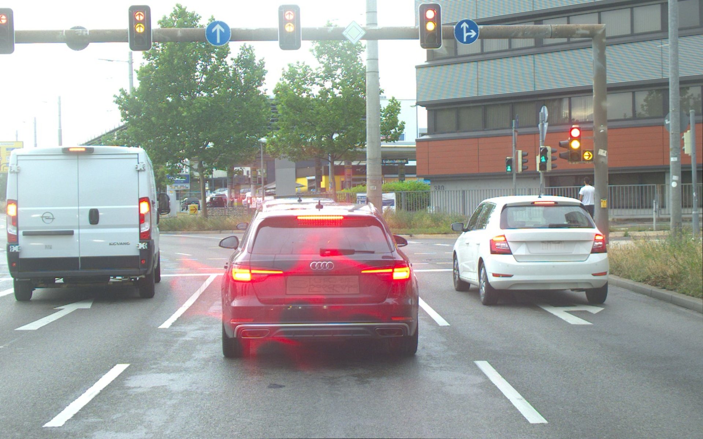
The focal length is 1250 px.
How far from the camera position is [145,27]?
94.2 feet

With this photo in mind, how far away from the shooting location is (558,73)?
6220 cm

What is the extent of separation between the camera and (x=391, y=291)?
35.1 feet

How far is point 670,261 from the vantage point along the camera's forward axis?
62.5 feet

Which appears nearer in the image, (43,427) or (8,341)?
(43,427)

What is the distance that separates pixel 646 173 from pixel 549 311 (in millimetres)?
46080

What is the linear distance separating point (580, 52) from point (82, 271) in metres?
46.9

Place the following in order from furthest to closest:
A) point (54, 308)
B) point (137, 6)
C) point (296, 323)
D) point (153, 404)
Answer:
point (137, 6) > point (54, 308) > point (296, 323) > point (153, 404)

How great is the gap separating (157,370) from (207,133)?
159 ft

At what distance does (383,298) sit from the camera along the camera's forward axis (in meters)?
10.7

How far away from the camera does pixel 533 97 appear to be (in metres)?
63.5

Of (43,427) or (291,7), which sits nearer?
(43,427)

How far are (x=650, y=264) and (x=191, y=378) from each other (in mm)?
11350

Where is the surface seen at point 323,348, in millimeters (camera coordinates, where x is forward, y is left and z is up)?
(10617, 219, -1127)

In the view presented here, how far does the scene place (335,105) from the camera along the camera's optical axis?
51258mm

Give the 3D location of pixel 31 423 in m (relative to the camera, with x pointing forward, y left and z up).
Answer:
(8.16, 2.07, -1.35)

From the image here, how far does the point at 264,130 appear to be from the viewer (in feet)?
205

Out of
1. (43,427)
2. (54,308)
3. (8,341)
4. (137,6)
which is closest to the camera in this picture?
(43,427)

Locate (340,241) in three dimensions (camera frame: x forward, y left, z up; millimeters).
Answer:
(10653, 71, -226)

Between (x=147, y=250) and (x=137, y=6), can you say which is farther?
(x=137, y=6)

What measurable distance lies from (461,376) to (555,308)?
6.17 meters

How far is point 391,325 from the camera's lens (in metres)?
10.6

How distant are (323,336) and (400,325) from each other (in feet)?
2.14
